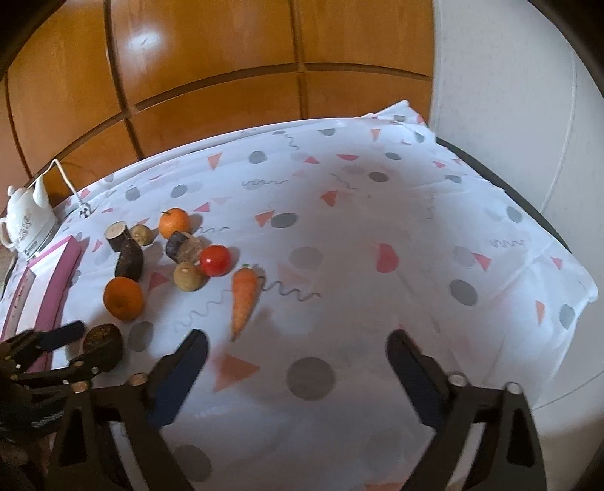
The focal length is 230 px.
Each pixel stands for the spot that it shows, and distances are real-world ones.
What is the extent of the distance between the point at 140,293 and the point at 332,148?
1.207 feet

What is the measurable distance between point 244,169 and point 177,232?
0.636 feet

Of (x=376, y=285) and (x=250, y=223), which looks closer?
(x=376, y=285)

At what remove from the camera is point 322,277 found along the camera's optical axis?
0.196 metres

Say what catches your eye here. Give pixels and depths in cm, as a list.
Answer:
- carrot [245,297]: 17.4 cm
- white tablecloth [378,212]: 25.3 cm

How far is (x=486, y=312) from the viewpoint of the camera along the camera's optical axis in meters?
0.152

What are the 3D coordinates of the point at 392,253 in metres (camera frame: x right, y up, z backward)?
(0.089, 0.008, -0.206)

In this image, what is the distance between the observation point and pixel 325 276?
7.71 inches

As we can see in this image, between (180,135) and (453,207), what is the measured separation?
53.5 cm

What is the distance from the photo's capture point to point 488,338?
0.136m

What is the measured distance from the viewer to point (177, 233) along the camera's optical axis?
20.5 centimetres

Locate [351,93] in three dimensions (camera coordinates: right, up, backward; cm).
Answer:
(12.9, 40.2, -43.1)

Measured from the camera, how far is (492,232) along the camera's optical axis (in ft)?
0.720

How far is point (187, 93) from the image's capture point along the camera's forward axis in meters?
0.347

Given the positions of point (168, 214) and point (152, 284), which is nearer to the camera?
point (152, 284)

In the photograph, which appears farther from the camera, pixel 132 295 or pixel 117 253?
pixel 117 253

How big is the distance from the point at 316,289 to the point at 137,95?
1.725 feet

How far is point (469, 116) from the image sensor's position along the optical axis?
0.369 meters
